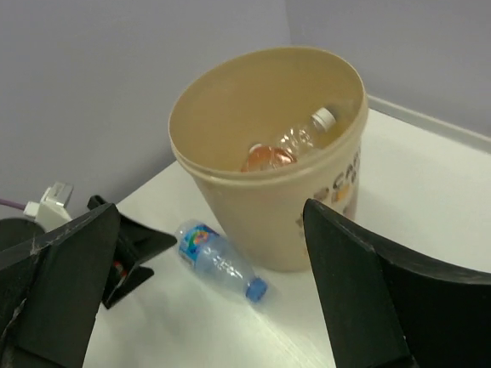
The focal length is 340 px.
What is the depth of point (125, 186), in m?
0.74
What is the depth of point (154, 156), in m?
0.75
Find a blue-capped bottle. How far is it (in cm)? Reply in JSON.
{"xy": [215, 261], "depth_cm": 49.1}
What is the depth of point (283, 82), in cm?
49.7
